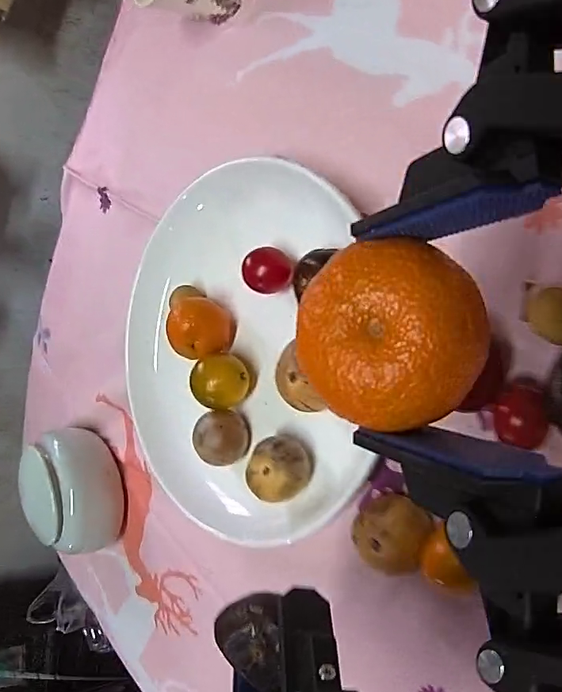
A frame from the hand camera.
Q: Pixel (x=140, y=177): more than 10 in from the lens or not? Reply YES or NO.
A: YES
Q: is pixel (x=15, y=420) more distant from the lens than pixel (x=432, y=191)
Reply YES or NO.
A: YES
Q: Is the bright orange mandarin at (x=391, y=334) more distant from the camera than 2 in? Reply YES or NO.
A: YES
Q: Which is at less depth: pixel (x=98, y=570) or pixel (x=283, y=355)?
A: pixel (x=283, y=355)
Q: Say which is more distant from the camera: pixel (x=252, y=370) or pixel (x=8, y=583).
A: pixel (x=8, y=583)
